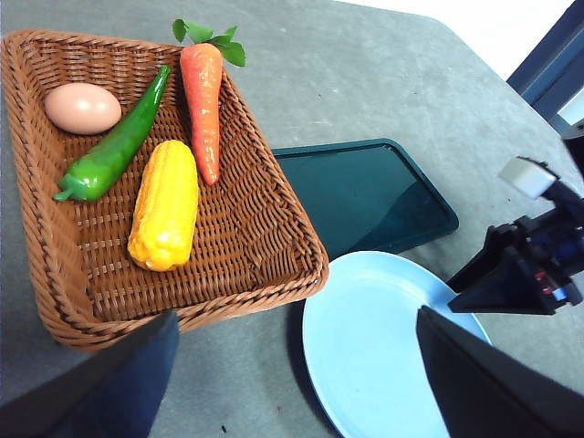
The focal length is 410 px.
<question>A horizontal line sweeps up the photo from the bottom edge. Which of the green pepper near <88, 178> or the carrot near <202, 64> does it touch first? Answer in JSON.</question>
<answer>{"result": "the green pepper"}</answer>
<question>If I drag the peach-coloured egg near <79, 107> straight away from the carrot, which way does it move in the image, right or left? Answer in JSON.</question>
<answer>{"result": "left"}</answer>
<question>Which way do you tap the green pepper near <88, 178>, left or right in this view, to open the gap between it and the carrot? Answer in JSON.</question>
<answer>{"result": "left"}</answer>
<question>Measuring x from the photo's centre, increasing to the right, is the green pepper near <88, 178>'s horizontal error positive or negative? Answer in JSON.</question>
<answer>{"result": "negative"}</answer>
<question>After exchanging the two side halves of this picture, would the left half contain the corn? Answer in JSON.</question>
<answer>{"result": "no"}</answer>
